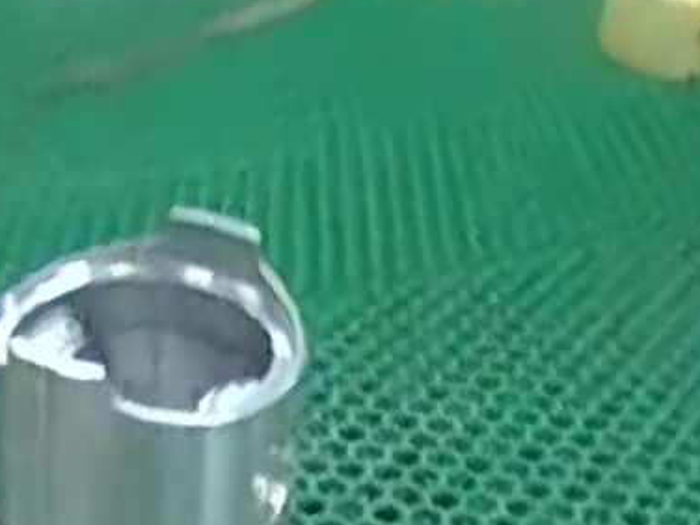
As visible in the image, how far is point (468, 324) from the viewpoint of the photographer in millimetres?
563

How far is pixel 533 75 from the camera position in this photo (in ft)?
2.58

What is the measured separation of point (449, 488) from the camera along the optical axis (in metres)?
0.47

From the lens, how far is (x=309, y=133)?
0.69 m

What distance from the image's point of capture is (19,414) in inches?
14.35

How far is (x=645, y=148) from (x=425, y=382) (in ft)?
0.80

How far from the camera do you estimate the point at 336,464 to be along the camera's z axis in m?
0.48

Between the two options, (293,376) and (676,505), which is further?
(676,505)

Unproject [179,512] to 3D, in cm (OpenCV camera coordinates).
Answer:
(-4.3, 6.4, 37.2)

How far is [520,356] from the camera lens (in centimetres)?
55.0

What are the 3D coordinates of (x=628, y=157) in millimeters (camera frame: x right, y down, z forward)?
(128, -48, 707)

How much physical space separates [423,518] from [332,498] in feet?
0.10

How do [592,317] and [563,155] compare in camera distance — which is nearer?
[592,317]

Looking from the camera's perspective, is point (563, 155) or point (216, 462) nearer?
point (216, 462)

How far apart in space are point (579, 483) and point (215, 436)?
0.548 feet

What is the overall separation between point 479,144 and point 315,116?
0.255ft

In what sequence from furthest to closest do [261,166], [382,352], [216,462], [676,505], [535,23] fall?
[535,23] > [261,166] > [382,352] > [676,505] > [216,462]

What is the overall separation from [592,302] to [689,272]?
0.181ft

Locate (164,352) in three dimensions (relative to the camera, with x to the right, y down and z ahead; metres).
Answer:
(-0.054, 0.026, 0.426)

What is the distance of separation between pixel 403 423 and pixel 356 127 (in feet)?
0.77

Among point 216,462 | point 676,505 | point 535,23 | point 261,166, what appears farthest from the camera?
point 535,23

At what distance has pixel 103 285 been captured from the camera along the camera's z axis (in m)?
0.41

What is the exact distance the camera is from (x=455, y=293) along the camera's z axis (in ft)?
1.90
